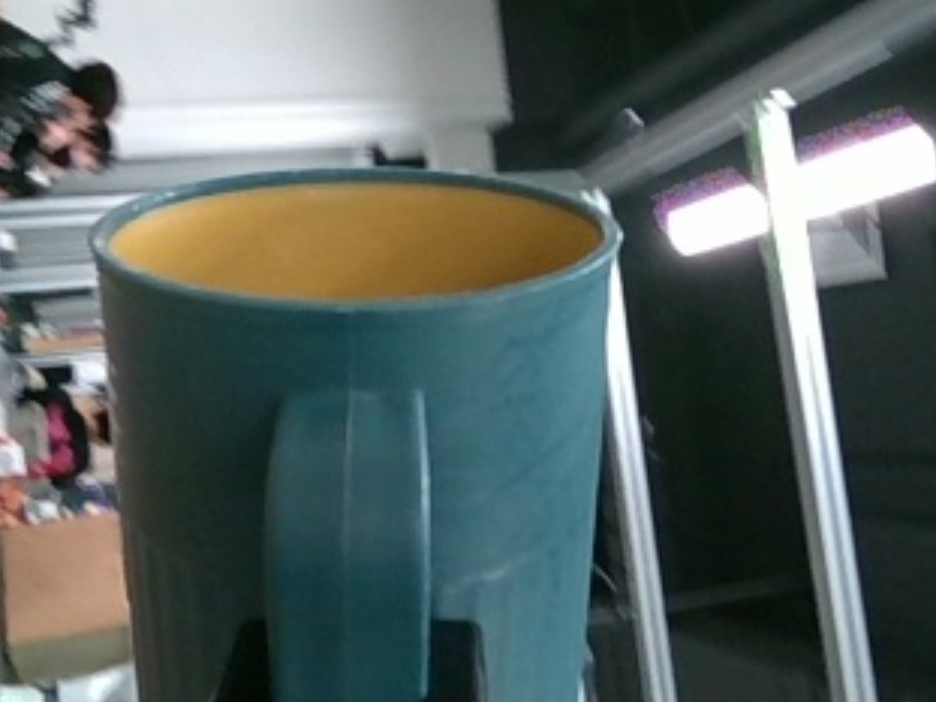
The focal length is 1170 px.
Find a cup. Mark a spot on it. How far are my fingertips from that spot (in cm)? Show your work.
Where the fingertips would meet: pixel (357, 685), depth ~ 16.4 cm
Cup: pixel (356, 354), depth ~ 14.0 cm
Forward = object depth - fingertip depth = 14.0 - 16.4 = -2.4 cm
Right of the fingertips ~ 0.1 cm
Down from the fingertips ~ -4.9 cm
Distance = sqrt(forward**2 + right**2 + down**2) = sqrt((-2.4)**2 + 0.1**2 + (-4.9)**2) = 5.5 cm
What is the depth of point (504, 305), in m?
0.144
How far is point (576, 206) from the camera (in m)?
0.198
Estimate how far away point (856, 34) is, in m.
1.353
